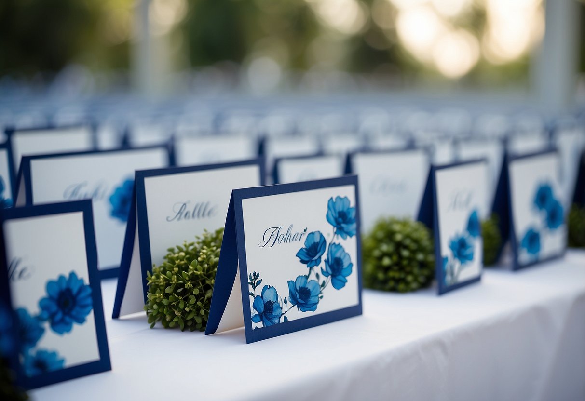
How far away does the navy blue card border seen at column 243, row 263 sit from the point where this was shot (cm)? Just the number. 47.9
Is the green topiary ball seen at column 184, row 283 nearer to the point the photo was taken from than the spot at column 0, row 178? Yes.
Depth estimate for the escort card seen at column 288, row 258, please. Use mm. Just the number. 499
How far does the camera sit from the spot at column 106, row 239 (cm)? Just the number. 58.7
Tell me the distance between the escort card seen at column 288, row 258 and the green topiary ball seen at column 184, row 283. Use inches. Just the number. 2.5
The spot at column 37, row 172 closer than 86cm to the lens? Yes.
